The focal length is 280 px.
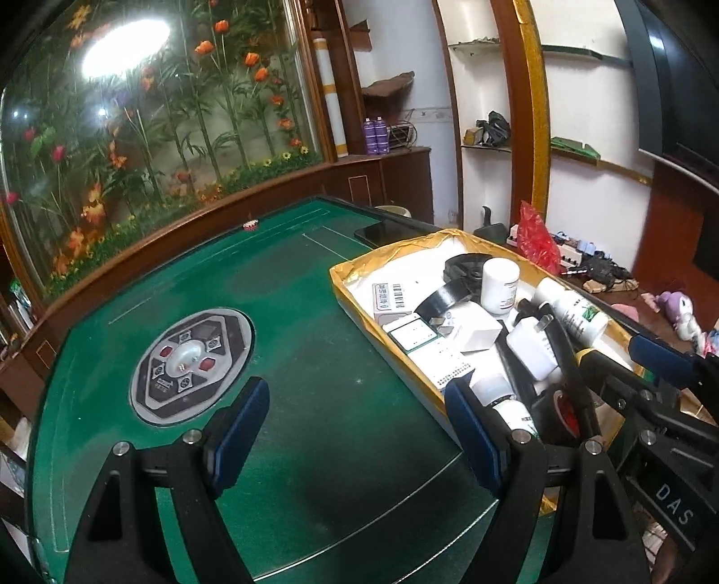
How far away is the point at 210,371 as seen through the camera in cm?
24.0

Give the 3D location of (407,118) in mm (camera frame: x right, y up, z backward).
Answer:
(289, 1034, -1286)

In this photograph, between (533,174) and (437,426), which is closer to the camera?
(437,426)

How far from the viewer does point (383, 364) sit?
0.22 m

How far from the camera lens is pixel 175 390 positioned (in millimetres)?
224

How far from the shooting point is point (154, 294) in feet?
1.32

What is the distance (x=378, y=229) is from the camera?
1.361ft

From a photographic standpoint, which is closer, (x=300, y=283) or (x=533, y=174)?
(x=300, y=283)

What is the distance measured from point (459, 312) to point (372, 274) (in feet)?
0.35

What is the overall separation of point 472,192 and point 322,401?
3.933 ft

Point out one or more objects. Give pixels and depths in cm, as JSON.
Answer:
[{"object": "black phone", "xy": [382, 232], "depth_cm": 40.6}, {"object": "box", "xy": [360, 310], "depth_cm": 20.8}]

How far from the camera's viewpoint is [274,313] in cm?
30.0

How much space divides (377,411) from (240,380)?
126mm

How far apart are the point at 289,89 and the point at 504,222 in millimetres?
1186

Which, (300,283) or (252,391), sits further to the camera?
(300,283)

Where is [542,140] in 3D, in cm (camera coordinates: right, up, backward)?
(69.7, 61.1, -73.0)

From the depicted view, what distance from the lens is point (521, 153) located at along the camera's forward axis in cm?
81.8

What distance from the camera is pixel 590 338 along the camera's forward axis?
0.15 metres
